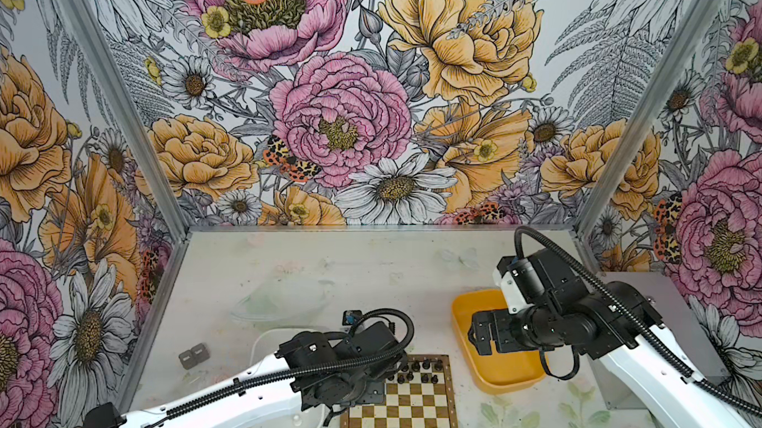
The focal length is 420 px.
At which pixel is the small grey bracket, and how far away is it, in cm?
(199, 353), 96.2 cm
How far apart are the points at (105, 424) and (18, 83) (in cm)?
62.0
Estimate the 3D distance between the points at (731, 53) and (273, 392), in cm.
100.2
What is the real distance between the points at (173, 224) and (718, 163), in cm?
132.0
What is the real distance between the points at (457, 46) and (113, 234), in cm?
86.5
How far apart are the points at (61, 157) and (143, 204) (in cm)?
30.0
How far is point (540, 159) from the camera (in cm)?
112.1
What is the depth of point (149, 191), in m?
1.127
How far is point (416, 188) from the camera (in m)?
1.193
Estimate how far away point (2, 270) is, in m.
0.661
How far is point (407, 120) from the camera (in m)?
1.031
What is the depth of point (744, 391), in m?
0.759
